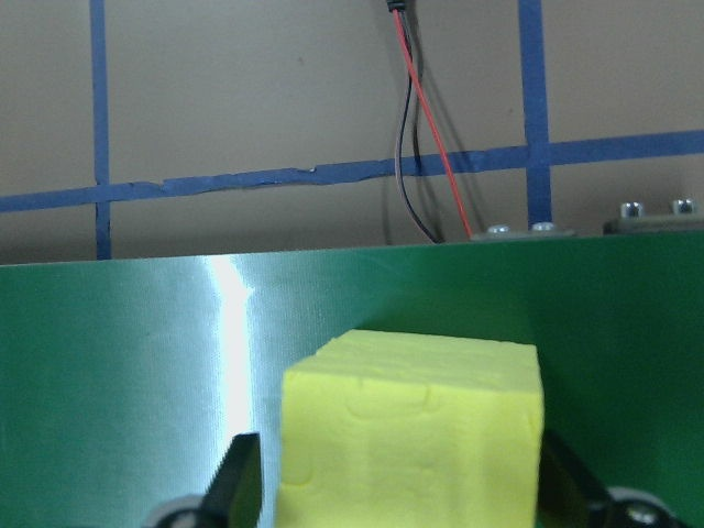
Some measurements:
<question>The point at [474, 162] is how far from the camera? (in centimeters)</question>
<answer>It's about 23.7 cm away.</answer>
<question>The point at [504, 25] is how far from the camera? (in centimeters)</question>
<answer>It's about 23.3 cm away.</answer>
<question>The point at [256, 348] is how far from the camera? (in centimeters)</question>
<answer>It's about 19.2 cm away.</answer>
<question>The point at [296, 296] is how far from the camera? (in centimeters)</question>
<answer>It's about 18.7 cm away.</answer>
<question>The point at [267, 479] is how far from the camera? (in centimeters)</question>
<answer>It's about 12.8 cm away.</answer>
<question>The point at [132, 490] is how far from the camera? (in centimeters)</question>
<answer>It's about 20.7 cm away.</answer>
